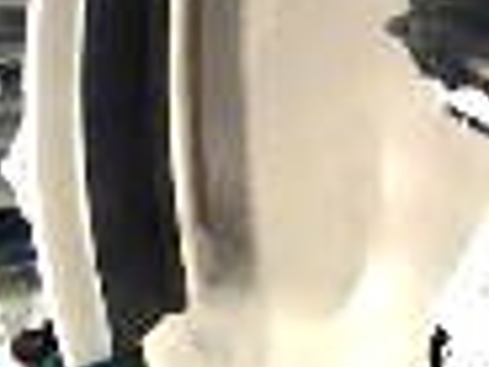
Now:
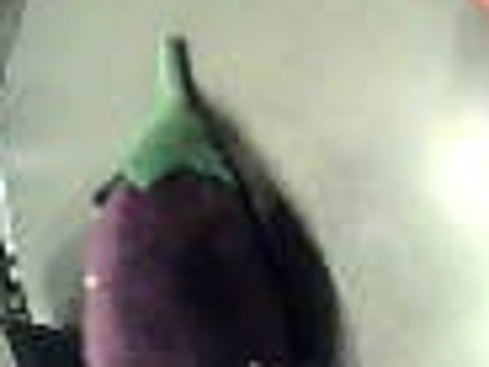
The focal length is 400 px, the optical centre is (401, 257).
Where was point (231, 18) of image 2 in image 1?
out of view
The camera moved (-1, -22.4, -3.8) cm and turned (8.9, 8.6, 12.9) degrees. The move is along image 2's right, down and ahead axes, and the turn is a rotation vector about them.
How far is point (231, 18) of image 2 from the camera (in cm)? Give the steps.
In image 1: out of view, so can't triangulate
Depth: about 16.8 cm
